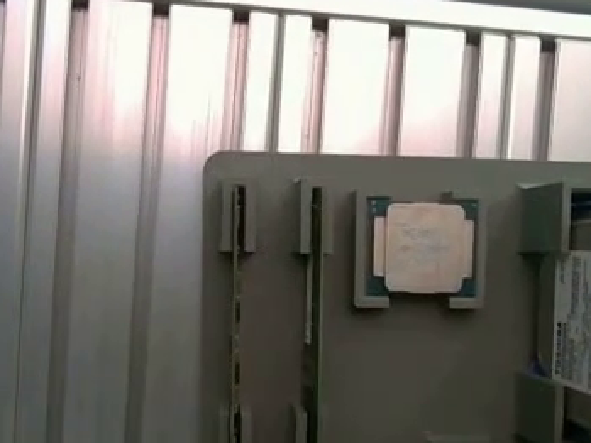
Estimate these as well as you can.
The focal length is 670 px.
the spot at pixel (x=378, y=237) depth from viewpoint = 32.4 centimetres
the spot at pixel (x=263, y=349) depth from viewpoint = 32.6 centimetres
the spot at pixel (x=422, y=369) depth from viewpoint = 33.4 centimetres
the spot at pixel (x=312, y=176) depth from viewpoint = 33.5 centimetres
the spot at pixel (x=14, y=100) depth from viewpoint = 32.8 centimetres
